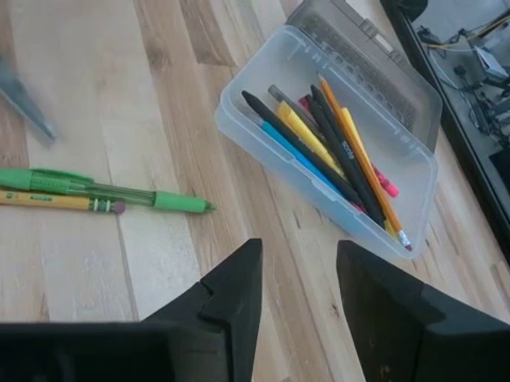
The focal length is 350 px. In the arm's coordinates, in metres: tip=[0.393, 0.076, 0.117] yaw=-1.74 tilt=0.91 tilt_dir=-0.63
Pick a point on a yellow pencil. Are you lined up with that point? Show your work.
Yellow pencil: at (23, 196)
Spot straight below the gripper: (177, 299)
Error right in the image ~ -0.095 m
Error up in the image ~ 0.049 m
Image right, in the arm's axes = (cos(yaw), sin(yaw)) = (cos(-1.74), sin(-1.74)) = (-0.168, -0.986)
Image up, in the arm's axes = (-sin(yaw), cos(yaw)) = (0.986, -0.168)
Move = error right * image right + error up * image up = -0.095 * (-0.168, -0.986) + 0.049 * (0.986, -0.168) = (0.064, 0.085) m
Target = tip + move = (0.393, 0.076) + (0.064, 0.085) = (0.457, 0.161) m
Distance to move = sqrt(0.064**2 + 0.085**2) = 0.106 m
Lined up (within 0.02 m)? 0.106 >= 0.02, so no
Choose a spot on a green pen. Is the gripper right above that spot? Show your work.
Green pen: at (87, 189)
Spot straight below the gripper: (177, 299)
Error right in the image ~ -0.065 m
Error up in the image ~ 0.060 m
Image right, in the arm's axes = (cos(yaw), sin(yaw)) = (cos(-1.74), sin(-1.74)) = (-0.168, -0.986)
Image up, in the arm's axes = (-sin(yaw), cos(yaw)) = (0.986, -0.168)
Move = error right * image right + error up * image up = -0.065 * (-0.168, -0.986) + 0.060 * (0.986, -0.168) = (0.070, 0.054) m
Target = tip + move = (0.393, 0.076) + (0.070, 0.054) = (0.463, 0.130) m
Distance to move = sqrt(0.070**2 + 0.054**2) = 0.088 m
Lined up (within 0.02 m)? 0.088 >= 0.02, so no
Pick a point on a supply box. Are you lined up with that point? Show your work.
Supply box: at (342, 138)
Spot straight below the gripper: (177, 299)
Error right in the image ~ 0.134 m
Error up in the image ~ 0.155 m
Image right, in the arm's axes = (cos(yaw), sin(yaw)) = (cos(-1.74), sin(-1.74)) = (-0.168, -0.986)
Image up, in the arm's axes = (-sin(yaw), cos(yaw)) = (0.986, -0.168)
Move = error right * image right + error up * image up = 0.134 * (-0.168, -0.986) + 0.155 * (0.986, -0.168) = (0.130, -0.158) m
Target = tip + move = (0.393, 0.076) + (0.130, -0.158) = (0.523, -0.082) m
Distance to move = sqrt(0.130**2 + (-0.158)**2) = 0.205 m
Lined up (within 0.02 m)? 0.205 >= 0.02, so no
